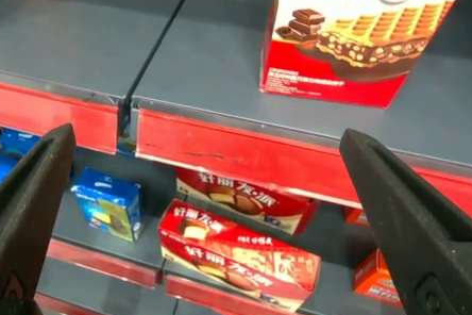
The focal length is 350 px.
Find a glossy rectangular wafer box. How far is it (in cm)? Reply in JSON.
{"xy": [360, 7], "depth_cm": 21.6}
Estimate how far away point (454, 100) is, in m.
0.278
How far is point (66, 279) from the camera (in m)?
0.985
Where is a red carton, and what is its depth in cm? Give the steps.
Location: (256, 264)
Endpoints: (160, 226), (313, 288)
Size in pixels = sqrt((313 - 160)^2 + (288 - 226)^2) = 165 px
True size ≈ 23.8 cm
Distance = focal length * true size / size in pixels = 350 * 23.8 / 165 = 50.5 cm
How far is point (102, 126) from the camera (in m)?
0.295
